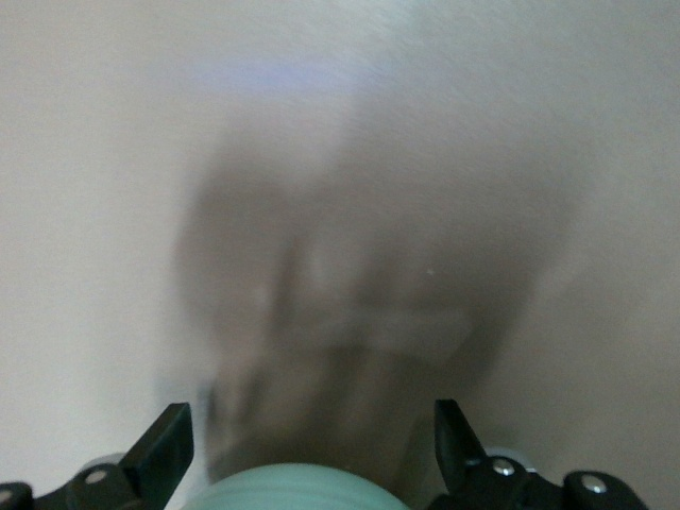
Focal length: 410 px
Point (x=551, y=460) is 0.0 centimetres above the table.
